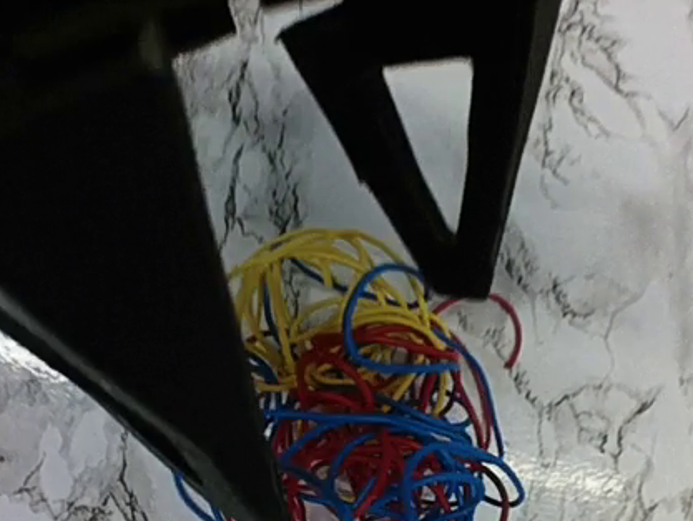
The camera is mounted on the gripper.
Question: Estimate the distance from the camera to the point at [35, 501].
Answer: 178 mm

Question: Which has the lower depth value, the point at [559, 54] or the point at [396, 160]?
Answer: the point at [396, 160]

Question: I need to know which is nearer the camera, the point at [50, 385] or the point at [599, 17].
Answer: the point at [50, 385]

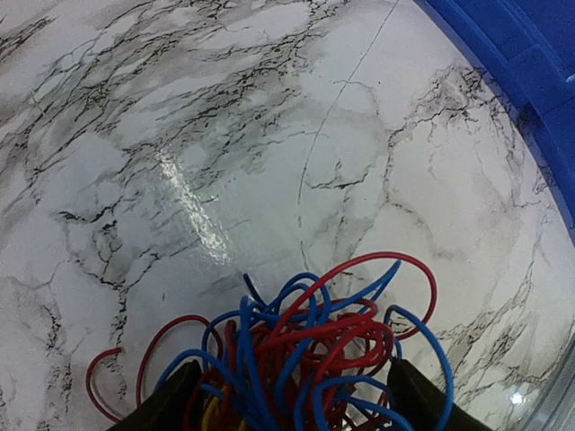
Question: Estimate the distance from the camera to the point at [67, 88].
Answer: 114 mm

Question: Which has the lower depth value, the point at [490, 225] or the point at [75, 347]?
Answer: the point at [75, 347]

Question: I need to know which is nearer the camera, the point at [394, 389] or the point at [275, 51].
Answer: the point at [394, 389]

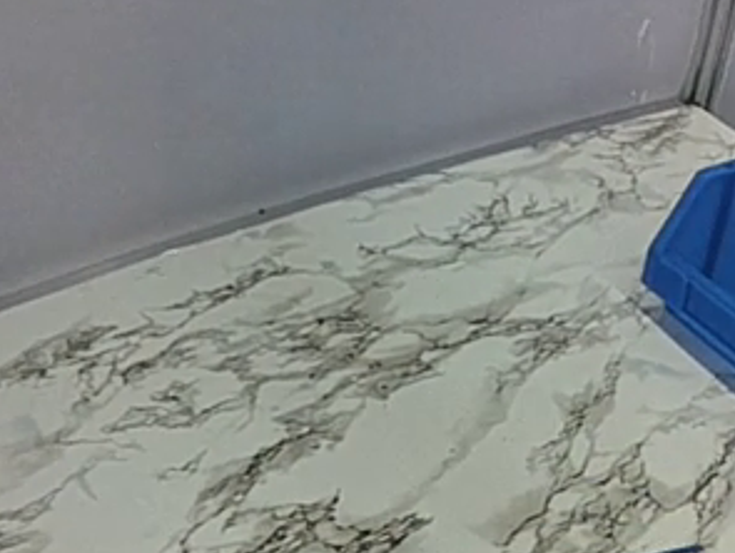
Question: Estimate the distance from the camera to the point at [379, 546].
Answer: 461 mm

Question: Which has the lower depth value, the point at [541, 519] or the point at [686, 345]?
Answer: the point at [541, 519]

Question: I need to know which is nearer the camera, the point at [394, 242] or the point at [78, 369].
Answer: the point at [78, 369]

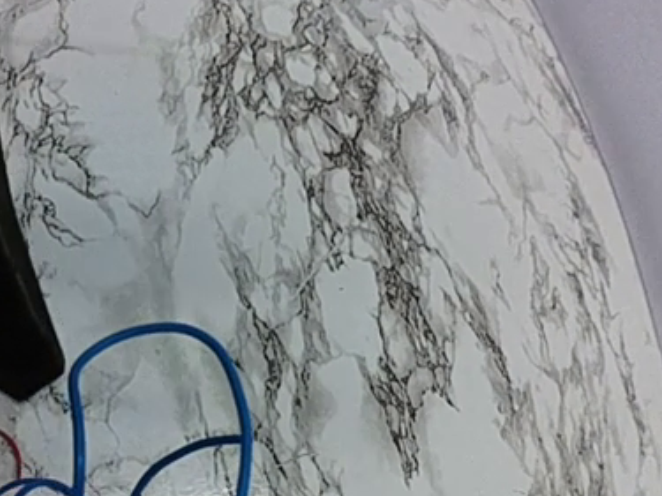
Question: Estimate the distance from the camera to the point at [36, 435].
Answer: 218 mm

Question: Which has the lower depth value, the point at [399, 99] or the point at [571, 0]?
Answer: the point at [399, 99]

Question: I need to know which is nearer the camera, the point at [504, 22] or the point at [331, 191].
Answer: the point at [331, 191]

